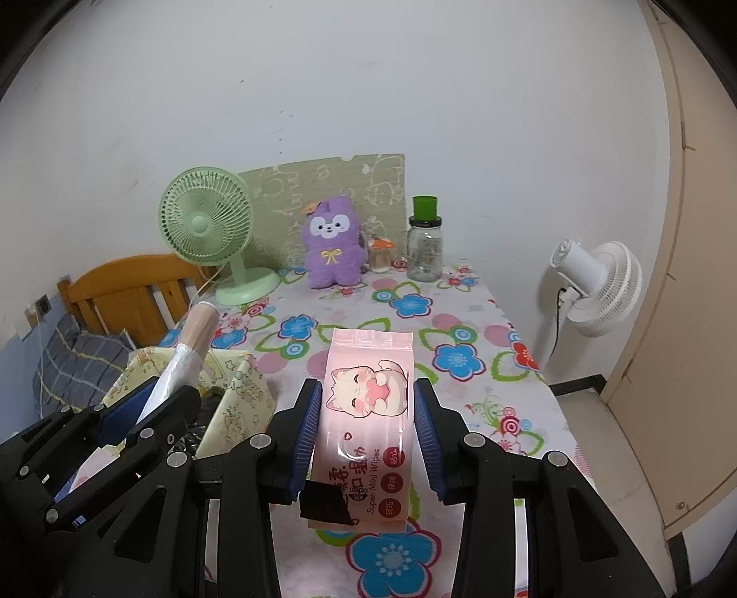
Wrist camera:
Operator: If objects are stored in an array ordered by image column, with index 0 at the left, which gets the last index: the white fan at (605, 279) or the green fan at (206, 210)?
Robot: The white fan.
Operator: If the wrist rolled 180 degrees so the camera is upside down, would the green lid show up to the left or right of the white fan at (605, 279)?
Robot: Right.
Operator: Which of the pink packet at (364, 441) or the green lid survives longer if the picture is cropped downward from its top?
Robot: The pink packet.
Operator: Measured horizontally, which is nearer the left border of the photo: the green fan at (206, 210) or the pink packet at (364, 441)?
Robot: The green fan.
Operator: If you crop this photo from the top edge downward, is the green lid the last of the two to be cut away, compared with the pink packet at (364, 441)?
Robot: No.
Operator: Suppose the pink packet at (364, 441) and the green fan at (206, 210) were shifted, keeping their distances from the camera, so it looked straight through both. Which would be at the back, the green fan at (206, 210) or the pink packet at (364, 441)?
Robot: The green fan.
